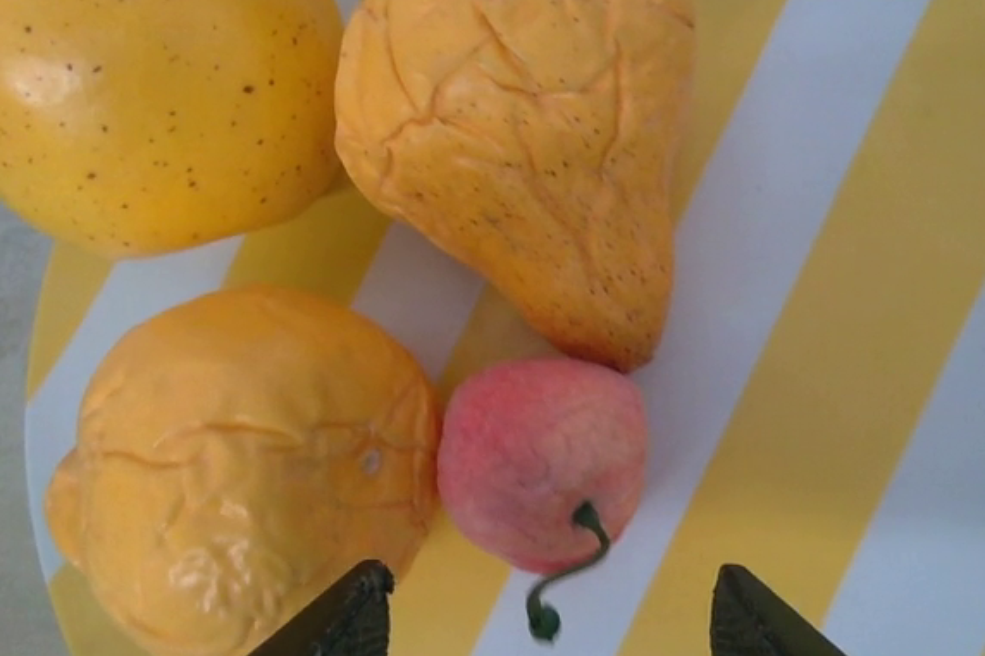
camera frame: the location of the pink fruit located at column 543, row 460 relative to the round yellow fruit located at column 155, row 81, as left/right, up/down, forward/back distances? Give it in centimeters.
right: 6.3 cm, down: 6.2 cm and forward: 0.7 cm
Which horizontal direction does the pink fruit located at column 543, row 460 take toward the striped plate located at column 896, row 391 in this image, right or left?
right
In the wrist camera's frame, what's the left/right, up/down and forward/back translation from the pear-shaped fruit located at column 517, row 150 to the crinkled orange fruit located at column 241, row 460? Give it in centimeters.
left: 4.0 cm, down: 4.8 cm and back: 0.7 cm
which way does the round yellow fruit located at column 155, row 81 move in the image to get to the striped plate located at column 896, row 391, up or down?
down
